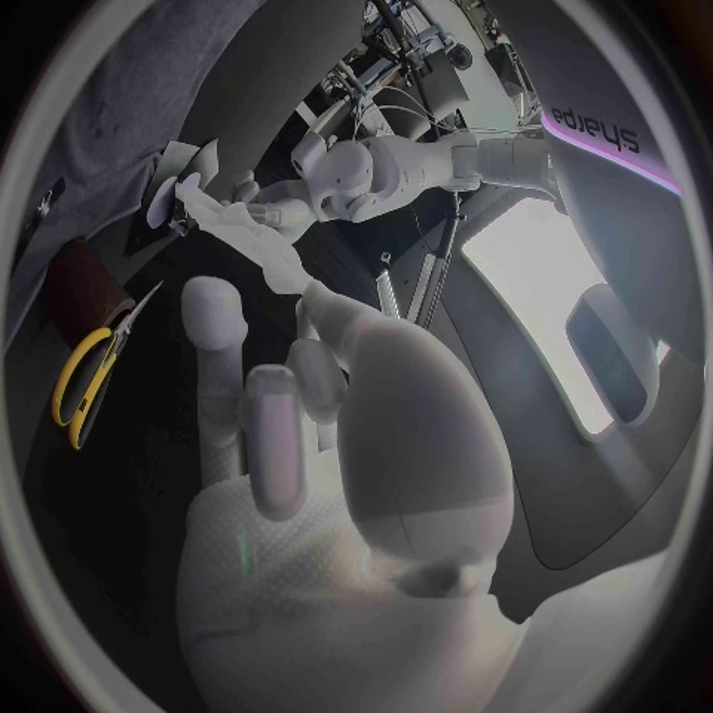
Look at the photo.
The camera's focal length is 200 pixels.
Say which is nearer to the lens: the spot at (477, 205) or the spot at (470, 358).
spot at (470, 358)
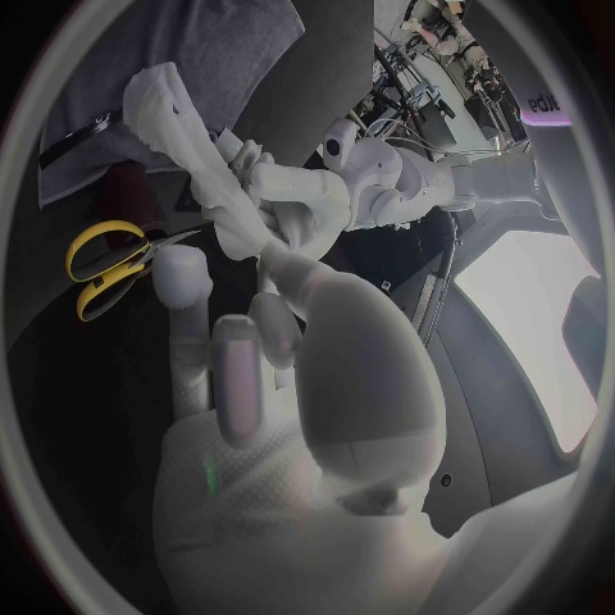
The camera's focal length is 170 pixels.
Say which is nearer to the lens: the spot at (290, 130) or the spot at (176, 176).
spot at (176, 176)
